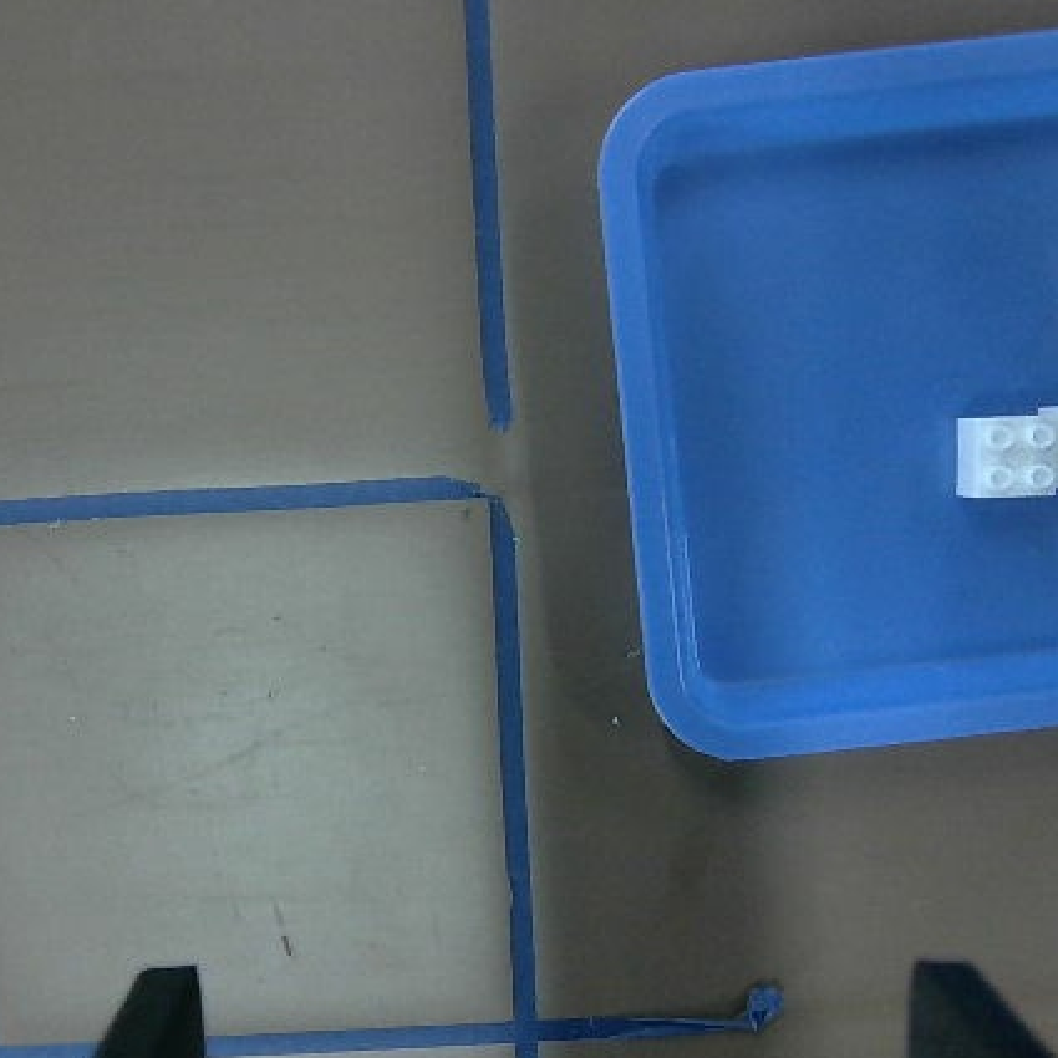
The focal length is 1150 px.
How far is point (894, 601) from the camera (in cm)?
48.5
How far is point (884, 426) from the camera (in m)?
0.48
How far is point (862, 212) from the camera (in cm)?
46.7
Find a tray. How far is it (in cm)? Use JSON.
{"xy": [872, 247], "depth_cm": 46.8}
